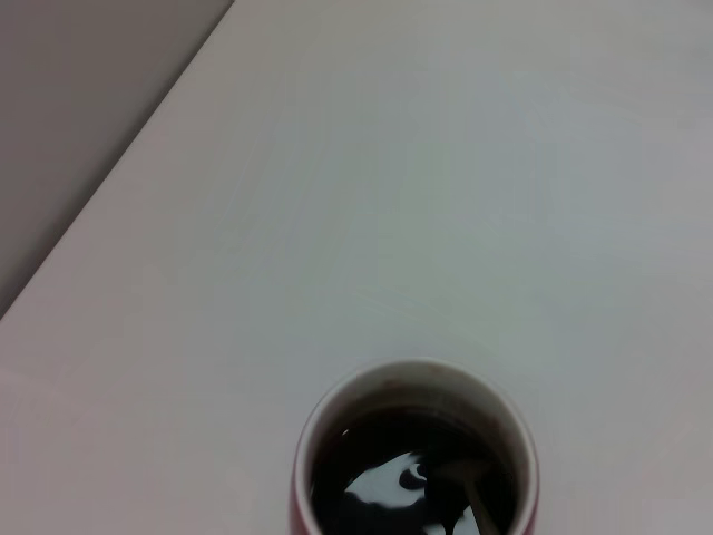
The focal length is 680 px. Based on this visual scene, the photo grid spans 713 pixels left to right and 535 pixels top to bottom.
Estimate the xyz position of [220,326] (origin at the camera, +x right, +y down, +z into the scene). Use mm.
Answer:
(-67, 29, 354)

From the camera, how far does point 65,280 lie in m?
0.37

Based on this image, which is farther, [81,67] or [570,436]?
[81,67]

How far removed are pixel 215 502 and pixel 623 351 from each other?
8.20 inches

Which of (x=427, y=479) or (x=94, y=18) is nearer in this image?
(x=427, y=479)

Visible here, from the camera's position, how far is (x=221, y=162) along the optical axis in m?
0.41

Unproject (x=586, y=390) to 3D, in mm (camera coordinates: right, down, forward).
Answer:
(114, 58, 329)

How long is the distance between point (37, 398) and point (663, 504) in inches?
11.59

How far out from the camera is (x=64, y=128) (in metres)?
0.37

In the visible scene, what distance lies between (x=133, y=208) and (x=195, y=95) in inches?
3.79

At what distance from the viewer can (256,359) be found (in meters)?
0.34

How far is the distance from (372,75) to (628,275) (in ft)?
0.68

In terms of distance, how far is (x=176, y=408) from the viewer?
0.33 m

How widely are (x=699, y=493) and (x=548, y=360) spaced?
0.279ft

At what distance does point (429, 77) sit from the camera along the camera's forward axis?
1.474ft

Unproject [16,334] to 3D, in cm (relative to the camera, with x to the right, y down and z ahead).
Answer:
(-17.2, 3.3, 35.5)

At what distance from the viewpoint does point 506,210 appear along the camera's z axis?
0.39 meters

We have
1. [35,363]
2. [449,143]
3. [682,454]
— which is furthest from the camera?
[449,143]

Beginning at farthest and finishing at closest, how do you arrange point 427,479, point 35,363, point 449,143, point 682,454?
1. point 449,143
2. point 35,363
3. point 682,454
4. point 427,479

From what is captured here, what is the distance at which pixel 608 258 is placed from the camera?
1.211ft

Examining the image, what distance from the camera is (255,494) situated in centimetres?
30.7

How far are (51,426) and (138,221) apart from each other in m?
0.12
